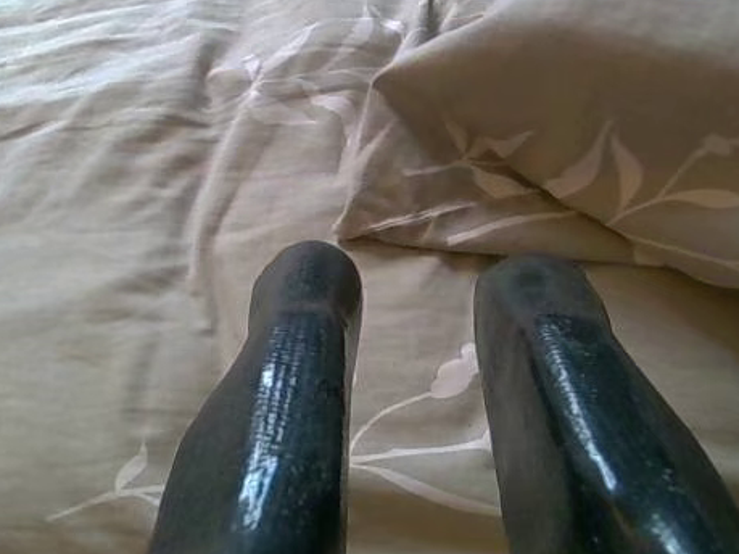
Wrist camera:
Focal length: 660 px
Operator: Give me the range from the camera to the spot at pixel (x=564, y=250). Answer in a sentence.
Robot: I'd say 31.2 cm.
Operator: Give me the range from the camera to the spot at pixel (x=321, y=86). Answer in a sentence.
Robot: I'd say 38.1 cm.
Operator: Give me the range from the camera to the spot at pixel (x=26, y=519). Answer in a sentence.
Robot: I'd say 28.9 cm.
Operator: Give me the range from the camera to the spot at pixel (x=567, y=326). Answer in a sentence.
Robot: I'd say 7.4 cm.
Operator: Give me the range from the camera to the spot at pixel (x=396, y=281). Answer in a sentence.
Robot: I'd say 31.9 cm.
